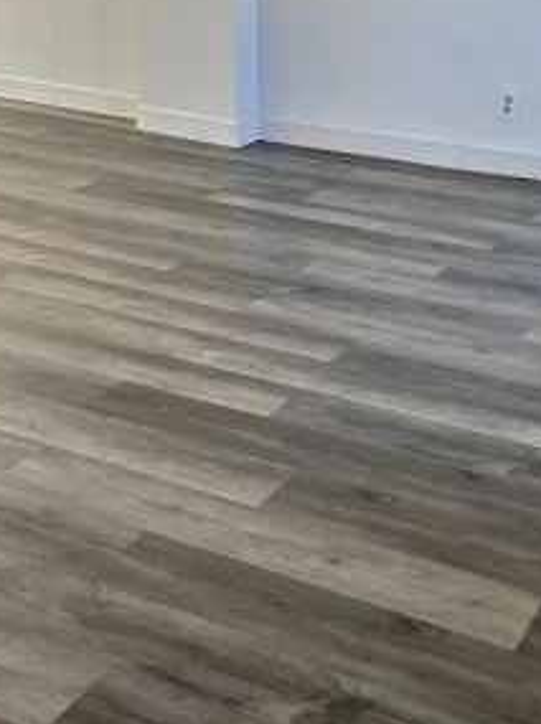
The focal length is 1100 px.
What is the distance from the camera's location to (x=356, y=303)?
10.7ft

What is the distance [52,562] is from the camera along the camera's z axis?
2.07m

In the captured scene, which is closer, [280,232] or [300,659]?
[300,659]

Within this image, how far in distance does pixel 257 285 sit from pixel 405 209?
932 mm

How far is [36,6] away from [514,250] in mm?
2909

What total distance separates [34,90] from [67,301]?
266 centimetres

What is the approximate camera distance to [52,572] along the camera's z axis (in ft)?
6.71

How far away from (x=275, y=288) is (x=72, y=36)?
8.39 feet

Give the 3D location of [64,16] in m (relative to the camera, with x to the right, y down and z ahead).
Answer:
(-0.96, -1.62, 5.34)

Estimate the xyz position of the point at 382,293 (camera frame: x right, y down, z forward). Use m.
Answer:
(0.34, -0.21, 3.33)

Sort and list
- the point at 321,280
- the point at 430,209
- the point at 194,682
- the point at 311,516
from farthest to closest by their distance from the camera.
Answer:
the point at 430,209 > the point at 321,280 > the point at 311,516 > the point at 194,682

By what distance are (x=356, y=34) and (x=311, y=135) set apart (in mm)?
484

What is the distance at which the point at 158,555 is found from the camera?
2.09 metres

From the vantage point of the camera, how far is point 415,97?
179 inches

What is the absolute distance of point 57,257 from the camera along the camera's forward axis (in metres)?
3.59

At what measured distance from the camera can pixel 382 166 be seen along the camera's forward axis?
4592 millimetres

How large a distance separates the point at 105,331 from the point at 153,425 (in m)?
0.57

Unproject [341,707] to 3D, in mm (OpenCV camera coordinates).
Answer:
(112, 547, 1711)

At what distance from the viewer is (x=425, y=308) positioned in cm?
322

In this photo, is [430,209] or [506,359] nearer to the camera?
[506,359]

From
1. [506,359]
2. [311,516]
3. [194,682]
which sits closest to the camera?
[194,682]

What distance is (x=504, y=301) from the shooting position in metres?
3.27

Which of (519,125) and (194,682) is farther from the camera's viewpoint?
(519,125)
